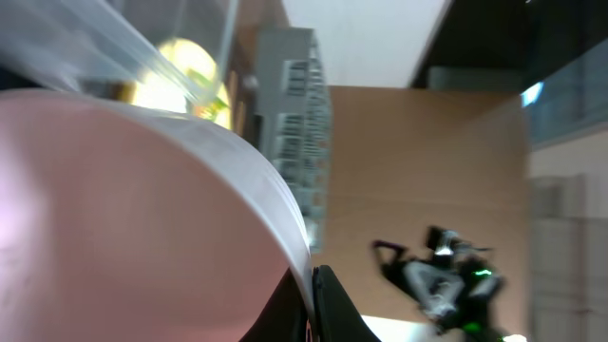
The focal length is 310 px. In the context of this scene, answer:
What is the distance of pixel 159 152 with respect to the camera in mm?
108

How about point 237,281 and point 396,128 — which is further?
point 396,128

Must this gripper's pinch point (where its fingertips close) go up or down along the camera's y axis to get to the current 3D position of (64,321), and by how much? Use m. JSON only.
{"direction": "down", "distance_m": 0.022}

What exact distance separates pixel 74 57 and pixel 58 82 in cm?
2.0

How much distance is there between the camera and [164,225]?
0.13 meters

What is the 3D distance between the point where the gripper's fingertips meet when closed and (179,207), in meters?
0.06

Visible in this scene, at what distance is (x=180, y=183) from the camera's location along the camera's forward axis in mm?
118

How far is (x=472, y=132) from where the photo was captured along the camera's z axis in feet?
3.55

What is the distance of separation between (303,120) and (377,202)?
2.136ft

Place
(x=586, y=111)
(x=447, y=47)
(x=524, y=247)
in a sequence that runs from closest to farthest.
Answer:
(x=447, y=47) < (x=524, y=247) < (x=586, y=111)

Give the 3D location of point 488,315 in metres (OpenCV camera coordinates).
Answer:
(0.296, 0.234, 0.496)

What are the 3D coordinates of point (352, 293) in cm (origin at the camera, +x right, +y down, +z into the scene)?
(16.3, 42.6, 107.9)

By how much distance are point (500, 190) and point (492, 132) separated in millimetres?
204

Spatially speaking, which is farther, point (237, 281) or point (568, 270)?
point (568, 270)

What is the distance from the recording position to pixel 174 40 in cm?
29.7

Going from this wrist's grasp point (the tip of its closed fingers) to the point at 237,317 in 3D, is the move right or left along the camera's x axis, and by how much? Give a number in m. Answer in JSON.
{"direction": "left", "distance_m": 0.028}

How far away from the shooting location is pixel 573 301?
163.5cm

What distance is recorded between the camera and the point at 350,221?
1.09 m

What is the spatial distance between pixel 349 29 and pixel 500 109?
2.232ft

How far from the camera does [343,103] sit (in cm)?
112.2

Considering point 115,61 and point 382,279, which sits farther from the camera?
point 382,279

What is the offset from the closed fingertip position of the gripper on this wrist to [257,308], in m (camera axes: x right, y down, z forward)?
(-0.019, 0.022, 0.031)

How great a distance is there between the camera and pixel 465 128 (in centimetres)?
108.5

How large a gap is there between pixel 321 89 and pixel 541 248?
1.65m

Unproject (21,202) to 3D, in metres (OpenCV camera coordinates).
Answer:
(-0.097, 0.011, 0.104)

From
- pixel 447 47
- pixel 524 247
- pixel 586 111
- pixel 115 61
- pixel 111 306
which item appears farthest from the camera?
pixel 586 111

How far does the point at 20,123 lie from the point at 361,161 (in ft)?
3.45
